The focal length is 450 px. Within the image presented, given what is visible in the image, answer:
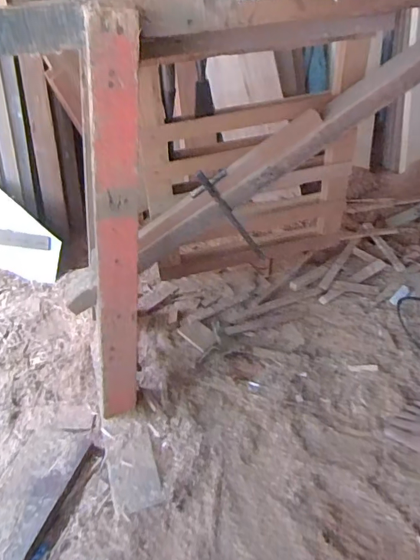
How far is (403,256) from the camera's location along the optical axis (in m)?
1.23

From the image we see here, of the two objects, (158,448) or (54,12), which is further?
(158,448)

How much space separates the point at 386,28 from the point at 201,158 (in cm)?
41.1

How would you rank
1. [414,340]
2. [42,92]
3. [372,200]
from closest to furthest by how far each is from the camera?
1. [414,340]
2. [42,92]
3. [372,200]

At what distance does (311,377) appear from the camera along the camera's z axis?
993 millimetres

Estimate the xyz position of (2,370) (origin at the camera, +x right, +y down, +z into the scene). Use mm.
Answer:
(-464, 195, 1021)

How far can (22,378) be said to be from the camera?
1.01 metres

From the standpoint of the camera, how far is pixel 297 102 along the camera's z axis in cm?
87.5

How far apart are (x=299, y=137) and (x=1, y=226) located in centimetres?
85.9

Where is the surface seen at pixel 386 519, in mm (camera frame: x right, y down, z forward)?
(277, 369, 785)

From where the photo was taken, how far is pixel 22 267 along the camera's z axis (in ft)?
4.01

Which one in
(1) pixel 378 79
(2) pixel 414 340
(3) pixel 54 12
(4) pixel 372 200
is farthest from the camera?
(4) pixel 372 200

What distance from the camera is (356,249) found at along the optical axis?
4.082 feet

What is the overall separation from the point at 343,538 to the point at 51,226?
968 millimetres

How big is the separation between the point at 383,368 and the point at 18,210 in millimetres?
993

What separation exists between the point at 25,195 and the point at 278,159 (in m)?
0.77

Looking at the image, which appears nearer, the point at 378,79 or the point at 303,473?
the point at 378,79

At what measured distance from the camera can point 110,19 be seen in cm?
51.6

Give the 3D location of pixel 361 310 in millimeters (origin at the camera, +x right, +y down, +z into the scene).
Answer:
(361, 65, 1115)

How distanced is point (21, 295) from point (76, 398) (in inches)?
14.89

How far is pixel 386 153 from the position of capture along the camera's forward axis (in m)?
1.52

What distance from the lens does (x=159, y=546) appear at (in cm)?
76.2

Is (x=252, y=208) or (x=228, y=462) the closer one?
(x=228, y=462)
